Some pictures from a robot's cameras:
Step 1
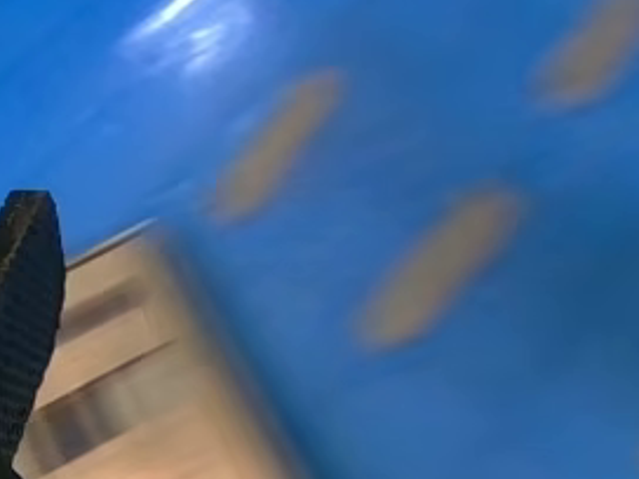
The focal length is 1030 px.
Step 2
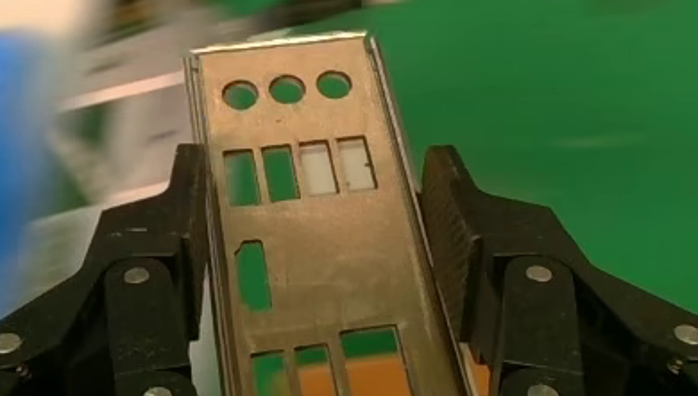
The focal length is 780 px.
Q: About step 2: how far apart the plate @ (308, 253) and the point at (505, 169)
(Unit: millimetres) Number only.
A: 543
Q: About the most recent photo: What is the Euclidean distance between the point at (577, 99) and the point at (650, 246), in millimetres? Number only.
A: 168
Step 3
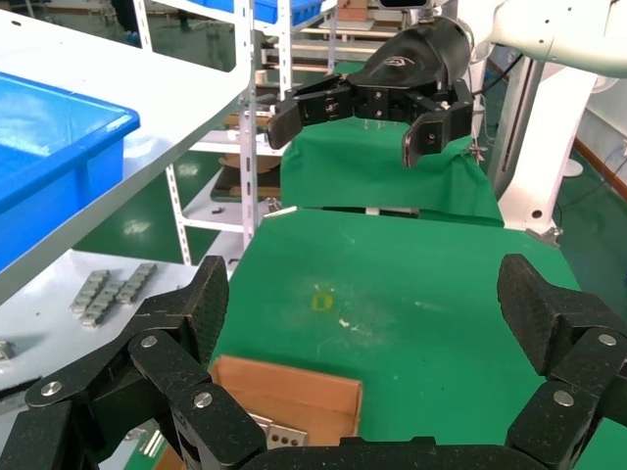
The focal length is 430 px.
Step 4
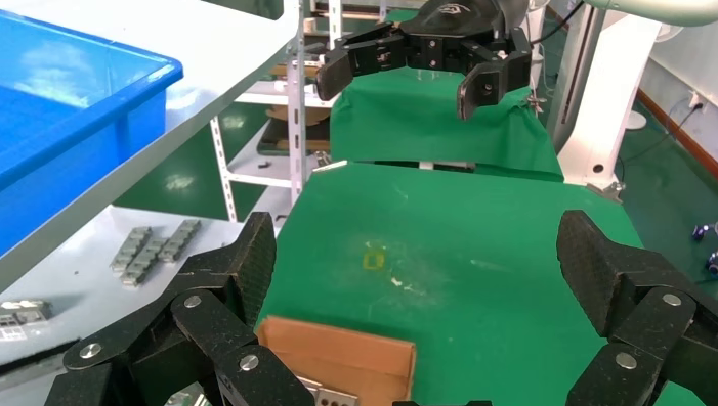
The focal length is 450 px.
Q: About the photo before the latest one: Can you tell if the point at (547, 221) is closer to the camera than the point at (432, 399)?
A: No.
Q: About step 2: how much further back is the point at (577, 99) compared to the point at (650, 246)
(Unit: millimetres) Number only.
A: 110
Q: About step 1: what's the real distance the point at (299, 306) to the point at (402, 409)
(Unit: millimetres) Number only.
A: 32
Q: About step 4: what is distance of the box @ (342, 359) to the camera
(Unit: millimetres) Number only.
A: 523
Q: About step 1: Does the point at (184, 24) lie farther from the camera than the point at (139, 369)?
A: Yes.
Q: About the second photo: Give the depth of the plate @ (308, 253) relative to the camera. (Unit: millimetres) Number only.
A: 161
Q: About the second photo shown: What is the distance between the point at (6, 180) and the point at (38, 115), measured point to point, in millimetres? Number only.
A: 74
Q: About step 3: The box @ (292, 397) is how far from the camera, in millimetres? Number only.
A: 517
